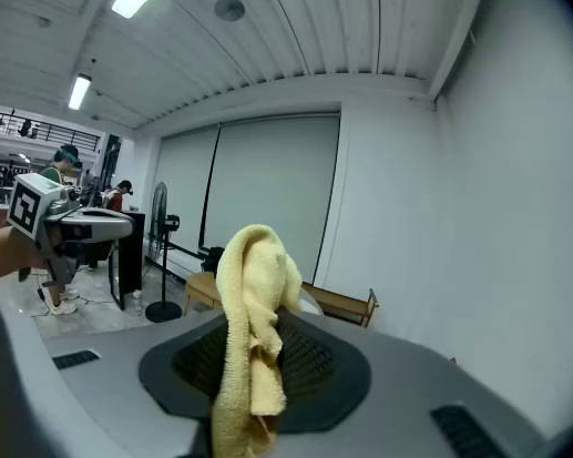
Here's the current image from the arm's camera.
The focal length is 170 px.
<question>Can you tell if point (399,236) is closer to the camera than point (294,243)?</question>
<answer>yes</answer>
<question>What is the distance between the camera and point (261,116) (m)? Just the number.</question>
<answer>1.94</answer>
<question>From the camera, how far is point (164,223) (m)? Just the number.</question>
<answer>1.28</answer>
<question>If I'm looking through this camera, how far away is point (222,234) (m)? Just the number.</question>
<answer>2.18</answer>
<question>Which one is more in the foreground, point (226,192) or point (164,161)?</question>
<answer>point (226,192)</answer>
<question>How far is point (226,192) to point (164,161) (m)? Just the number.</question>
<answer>1.75</answer>
